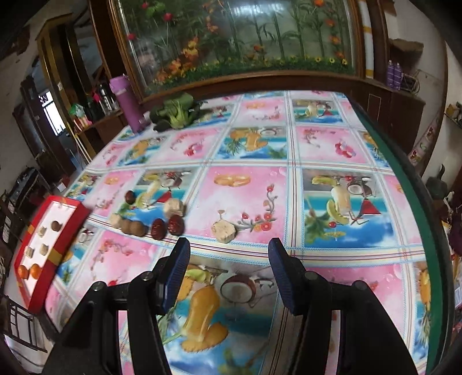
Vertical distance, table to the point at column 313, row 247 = 0 mm.
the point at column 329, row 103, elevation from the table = 16 mm.
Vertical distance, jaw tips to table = 51 mm.
